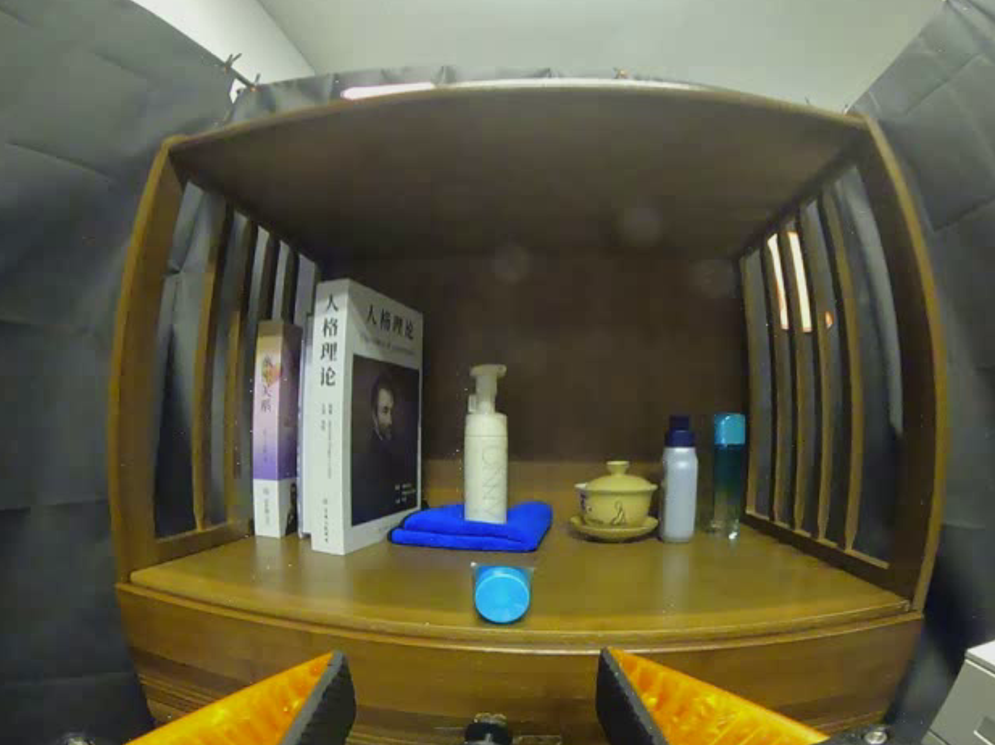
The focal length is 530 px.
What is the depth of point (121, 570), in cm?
30.3
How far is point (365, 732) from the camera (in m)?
0.266
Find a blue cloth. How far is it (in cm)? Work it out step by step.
Location: (437, 529)
Edge pixels: (399, 526), (549, 526)
Span in the image = 549 - 399 = 150 px
True span ~ 14.2 cm
Distance from the camera = focal length * true span / span in the image = 530 * 14.2 / 150 = 50.2 cm
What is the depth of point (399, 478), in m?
0.534
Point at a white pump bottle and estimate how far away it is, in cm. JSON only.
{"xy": [481, 424], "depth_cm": 52.4}
